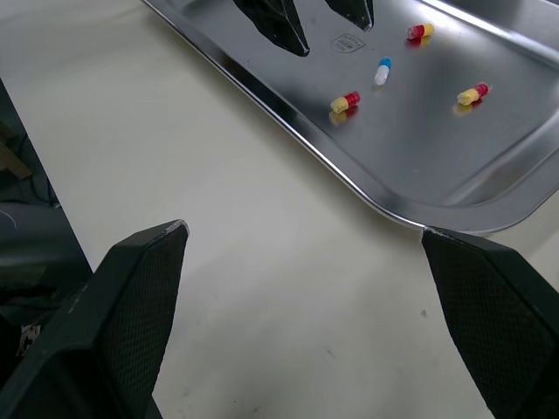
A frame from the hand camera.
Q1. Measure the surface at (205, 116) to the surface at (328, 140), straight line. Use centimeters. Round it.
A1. Roughly 9 cm in a straight line.

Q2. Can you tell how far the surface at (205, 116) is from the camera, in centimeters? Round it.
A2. 21 cm or so.

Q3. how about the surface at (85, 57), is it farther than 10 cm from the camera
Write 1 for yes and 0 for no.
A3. 1

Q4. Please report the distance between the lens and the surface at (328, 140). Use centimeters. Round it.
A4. Looks like 16 cm.

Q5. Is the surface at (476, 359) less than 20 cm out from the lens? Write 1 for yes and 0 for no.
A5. 1

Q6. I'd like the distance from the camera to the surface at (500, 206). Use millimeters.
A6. Maybe 134 mm.

